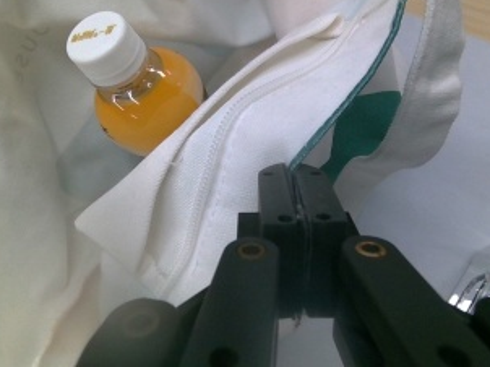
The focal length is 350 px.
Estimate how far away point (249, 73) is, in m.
0.113
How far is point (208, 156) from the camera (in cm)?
10.5
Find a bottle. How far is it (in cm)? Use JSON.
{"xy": [145, 78], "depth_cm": 16.6}
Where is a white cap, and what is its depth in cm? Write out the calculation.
Location: (106, 46)
Edges: (83, 21), (130, 77)
Size in pixels = sqrt((130 - 83)**2 + (77 - 21)**2) = 73 px
Physical size ~ 3.1 cm
Distance from the camera = focal length * physical size / size in pixels = 350 * 3.1 / 73 = 14.9 cm
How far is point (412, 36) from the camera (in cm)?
31.4
